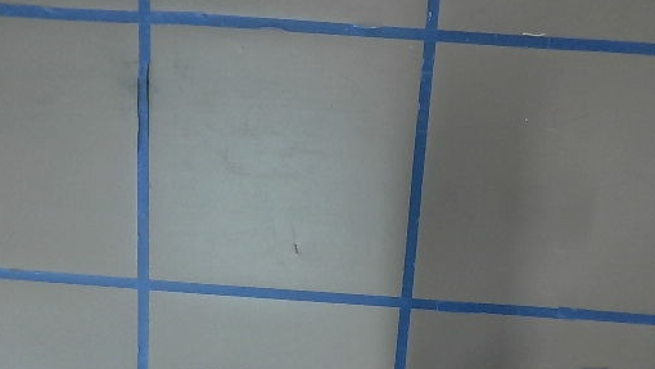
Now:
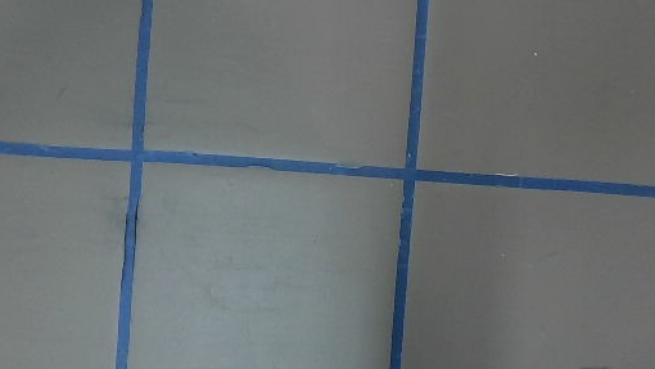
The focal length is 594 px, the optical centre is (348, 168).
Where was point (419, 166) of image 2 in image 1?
[440, 26]
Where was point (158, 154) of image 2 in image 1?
[166, 16]
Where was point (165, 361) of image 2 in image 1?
[185, 226]
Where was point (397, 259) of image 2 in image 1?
[416, 124]
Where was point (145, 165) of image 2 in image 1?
[154, 27]
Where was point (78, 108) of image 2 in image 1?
out of view
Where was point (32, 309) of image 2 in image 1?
[51, 175]
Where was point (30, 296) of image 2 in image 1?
[47, 162]
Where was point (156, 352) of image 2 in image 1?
[175, 217]
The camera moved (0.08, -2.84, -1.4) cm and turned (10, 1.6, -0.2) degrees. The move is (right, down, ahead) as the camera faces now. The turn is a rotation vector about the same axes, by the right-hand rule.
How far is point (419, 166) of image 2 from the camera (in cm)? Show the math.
Same point in image 1: (440, 26)
Lens distortion: small
With the camera's turn undone = (440, 26) rotated by (-10, -1.6, 0.2) degrees = (421, 133)
Disparity in y = 133 − 166 = -33 px
Pixels from centre = 133 − 168 = -35 px
Depth = (focal length × move down − pixels from centre × move ahead) ÷ disparity = (594 × (-2.84) − (-35) × (-1.4)) ÷ (-33) = (-1686.96 − 49) ÷ (-33) = -1735.96 ÷ (-33) = 52.6 cm
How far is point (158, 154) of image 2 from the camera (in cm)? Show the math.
Same point in image 1: (166, 16)
Lens distortion: small
With the camera's turn undone = (166, 16) rotated by (-10, -1.6, 0.2) degrees = (154, 121)
Disparity in y = 121 − 154 = -33 px
Pixels from centre = 121 − 168 = -47 px
Depth = (focal length × move down − pixels from centre × move ahead) ÷ disparity = (594 × (-2.84) − (-47) × (-1.4)) ÷ (-33) = (-1686.96 − 65.8) ÷ (-33) = -1752.76 ÷ (-33) = 53.1 cm
